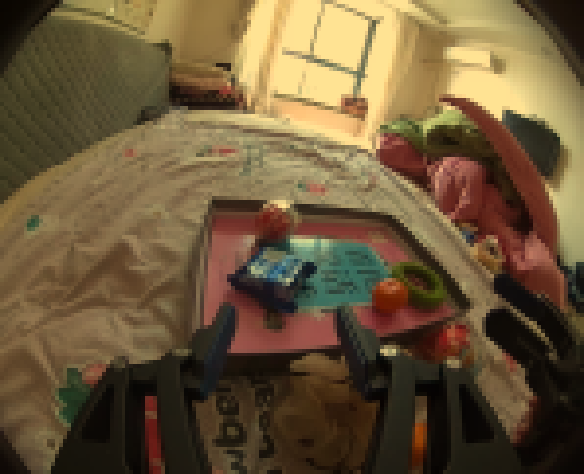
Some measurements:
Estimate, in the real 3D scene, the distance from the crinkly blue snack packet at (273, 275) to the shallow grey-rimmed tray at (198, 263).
2.8 in

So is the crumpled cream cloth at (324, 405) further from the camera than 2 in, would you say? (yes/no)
yes

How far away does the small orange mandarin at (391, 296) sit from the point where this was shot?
8.0 in

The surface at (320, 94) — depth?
113.3 in

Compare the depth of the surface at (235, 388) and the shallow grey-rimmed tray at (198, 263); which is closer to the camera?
the surface at (235, 388)

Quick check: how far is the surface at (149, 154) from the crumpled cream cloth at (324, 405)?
22.5 in

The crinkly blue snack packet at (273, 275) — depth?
7.8 in

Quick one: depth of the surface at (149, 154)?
16.8 in

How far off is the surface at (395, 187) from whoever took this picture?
24.7 in

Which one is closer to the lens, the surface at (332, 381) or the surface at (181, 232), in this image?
the surface at (332, 381)

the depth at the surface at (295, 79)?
105.8 in

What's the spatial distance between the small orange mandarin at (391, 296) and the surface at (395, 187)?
21.3 in

